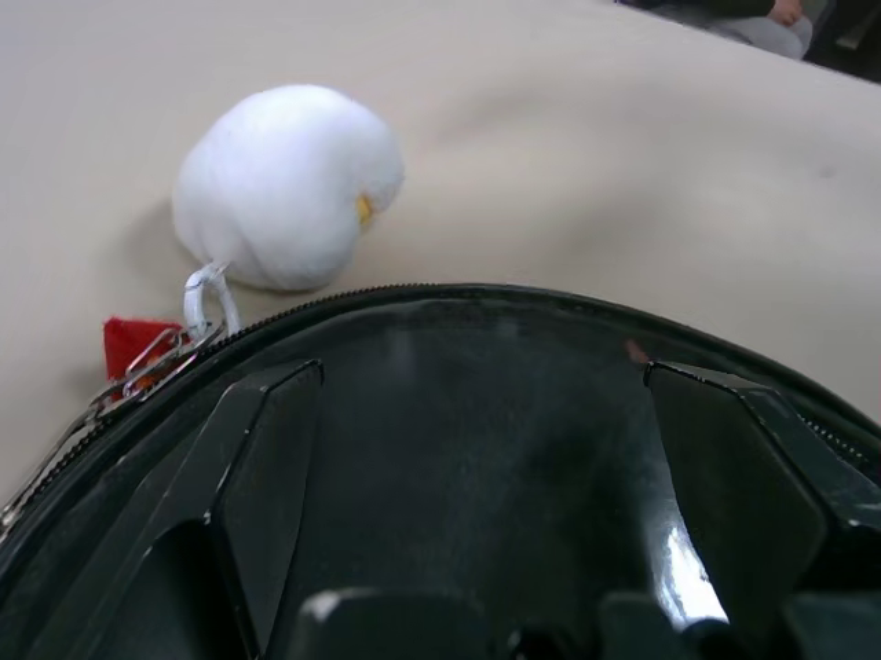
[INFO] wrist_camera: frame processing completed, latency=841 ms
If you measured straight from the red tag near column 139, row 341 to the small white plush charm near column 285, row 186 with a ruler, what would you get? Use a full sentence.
The Euclidean distance from the red tag near column 139, row 341 to the small white plush charm near column 285, row 186 measures 0.051 metres.

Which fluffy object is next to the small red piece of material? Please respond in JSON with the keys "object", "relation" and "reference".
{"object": "white fluffy ball-like object", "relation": "next to", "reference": "small red piece of material"}

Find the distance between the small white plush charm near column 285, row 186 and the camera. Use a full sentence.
The distance between the lens and the small white plush charm near column 285, row 186 is 0.136 metres.

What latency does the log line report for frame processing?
The log line reports a latency of 841 ms.

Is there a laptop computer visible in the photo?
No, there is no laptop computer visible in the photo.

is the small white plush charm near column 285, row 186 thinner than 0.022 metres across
no

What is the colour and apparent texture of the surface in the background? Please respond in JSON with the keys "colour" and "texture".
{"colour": "beige", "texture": "smooth"}

